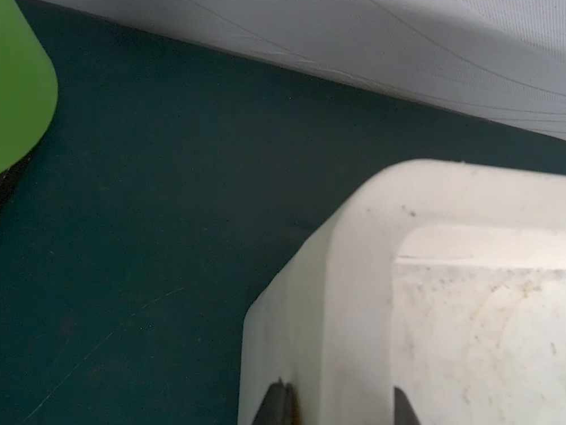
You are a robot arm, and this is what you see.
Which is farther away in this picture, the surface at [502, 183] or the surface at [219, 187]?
The surface at [219, 187].
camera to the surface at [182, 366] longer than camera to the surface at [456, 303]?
Yes.
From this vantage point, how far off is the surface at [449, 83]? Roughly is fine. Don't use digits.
Three hundred ninety-six millimetres.
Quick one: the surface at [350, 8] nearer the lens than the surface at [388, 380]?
No.
